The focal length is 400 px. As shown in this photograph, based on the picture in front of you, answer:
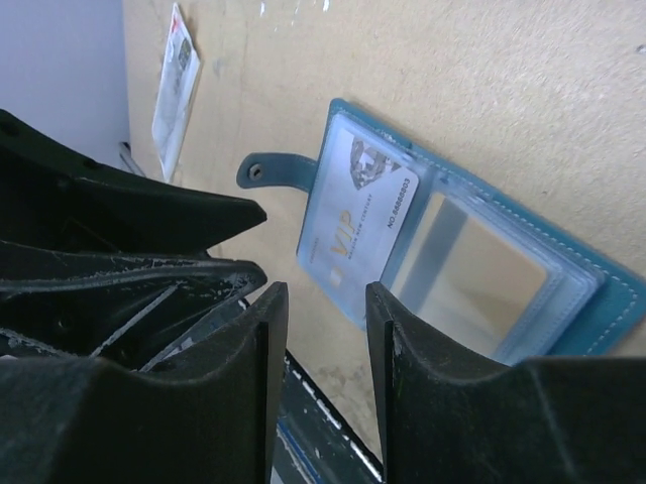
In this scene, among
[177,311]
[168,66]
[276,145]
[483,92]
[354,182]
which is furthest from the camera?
[168,66]

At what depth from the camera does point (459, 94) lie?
0.154 meters

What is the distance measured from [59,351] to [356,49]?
18.8cm

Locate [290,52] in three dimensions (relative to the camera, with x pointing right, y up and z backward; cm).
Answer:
(-2.4, 11.9, -24.1)

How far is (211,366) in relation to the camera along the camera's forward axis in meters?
0.072

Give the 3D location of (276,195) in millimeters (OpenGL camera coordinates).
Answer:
(-38, 37, -281)

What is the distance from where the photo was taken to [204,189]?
39.3 centimetres

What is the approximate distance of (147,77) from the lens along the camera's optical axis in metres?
0.493

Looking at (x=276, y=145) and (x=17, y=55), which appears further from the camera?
(x=17, y=55)

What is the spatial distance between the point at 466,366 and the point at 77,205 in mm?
179

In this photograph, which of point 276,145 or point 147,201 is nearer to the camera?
point 147,201

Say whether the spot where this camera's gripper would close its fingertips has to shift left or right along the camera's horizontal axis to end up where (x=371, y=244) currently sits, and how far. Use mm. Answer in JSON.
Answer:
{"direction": "right", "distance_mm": 22}

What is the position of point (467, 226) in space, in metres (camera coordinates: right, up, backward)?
(0.051, 0.008, -0.147)

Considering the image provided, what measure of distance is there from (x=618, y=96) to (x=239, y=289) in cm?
14.8

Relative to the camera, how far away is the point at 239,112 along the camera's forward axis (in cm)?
30.6

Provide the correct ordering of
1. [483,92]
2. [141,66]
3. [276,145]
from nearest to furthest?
[483,92] → [276,145] → [141,66]

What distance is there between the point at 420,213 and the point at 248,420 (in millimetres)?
117

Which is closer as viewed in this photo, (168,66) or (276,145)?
(276,145)

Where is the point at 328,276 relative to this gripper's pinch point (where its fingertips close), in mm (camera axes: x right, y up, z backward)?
(0, -1, -75)

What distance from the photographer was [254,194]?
30.7 cm

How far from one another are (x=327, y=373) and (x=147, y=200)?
157mm

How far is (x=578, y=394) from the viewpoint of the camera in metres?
0.032

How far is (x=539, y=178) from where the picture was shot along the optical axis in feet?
0.442

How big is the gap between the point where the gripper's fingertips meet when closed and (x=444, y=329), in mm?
57

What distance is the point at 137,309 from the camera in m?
0.163

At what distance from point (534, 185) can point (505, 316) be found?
1.87 inches

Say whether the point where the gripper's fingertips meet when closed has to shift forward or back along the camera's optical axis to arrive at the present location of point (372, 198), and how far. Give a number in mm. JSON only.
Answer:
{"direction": "forward", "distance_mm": 37}
